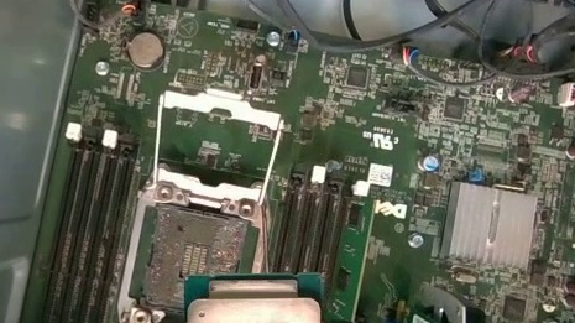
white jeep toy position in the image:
not in view
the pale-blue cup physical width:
not in frame
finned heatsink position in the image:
(490, 224)
